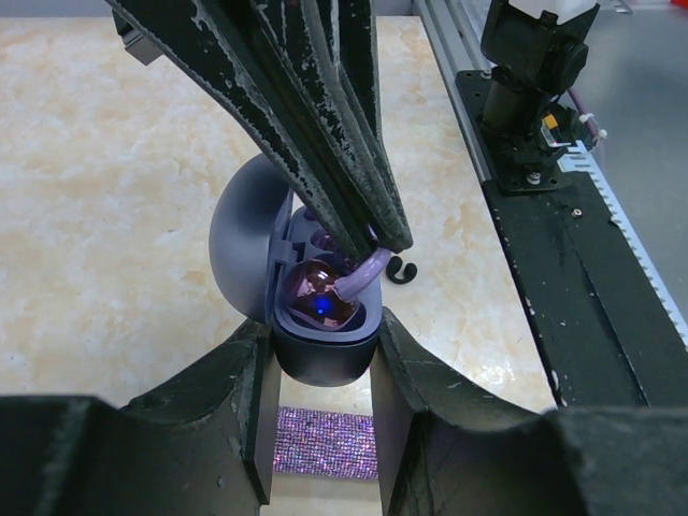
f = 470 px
Is the spot at pixel <295, 374> more than 30 centimetres from where the picture was taken? Answer yes or no.
No.

Which object has the greater depth, the spot at pixel <90, 476> or the spot at pixel <425, 396>?
The spot at pixel <425, 396>.

Estimate depth: the spot at pixel <289, 53>. Report lengths in cm.
8.1 centimetres.

What's the range from the camera to the spot at pixel <568, 328>? Report lengths in cm.
38.8 centimetres.

quick check: the spot at pixel <325, 488> or the spot at pixel <65, 170> closer to cam?
The spot at pixel <325, 488>.

